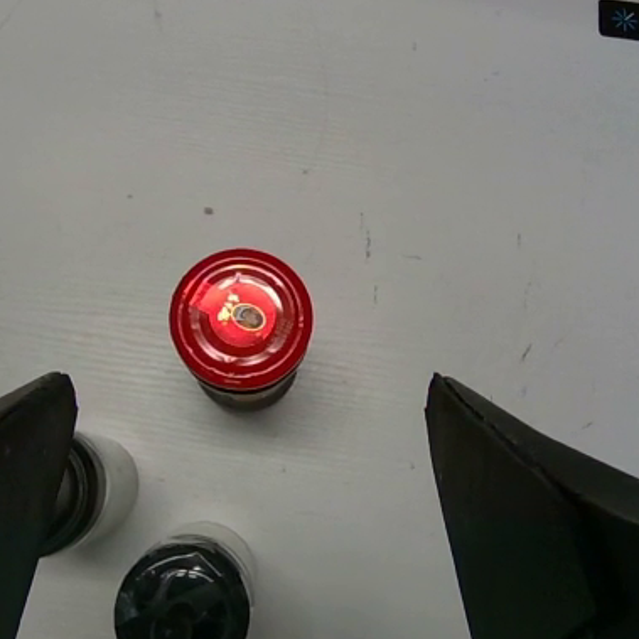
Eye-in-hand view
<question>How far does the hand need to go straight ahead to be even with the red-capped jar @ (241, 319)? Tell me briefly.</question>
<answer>The axial distance from the jaws to the red-capped jar @ (241, 319) is 4 in.</answer>
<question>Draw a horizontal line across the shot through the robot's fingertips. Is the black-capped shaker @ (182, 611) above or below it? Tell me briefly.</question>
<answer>In the shot, the black-capped shaker @ (182, 611) is below the robot's fingertips.</answer>
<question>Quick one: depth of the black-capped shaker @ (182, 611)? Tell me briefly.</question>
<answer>The estimated depth of the black-capped shaker @ (182, 611) from the camera is 12 in.</answer>
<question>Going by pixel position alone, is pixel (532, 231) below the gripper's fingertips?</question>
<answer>No.</answer>
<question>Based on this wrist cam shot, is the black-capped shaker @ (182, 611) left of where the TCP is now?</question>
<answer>Yes.</answer>
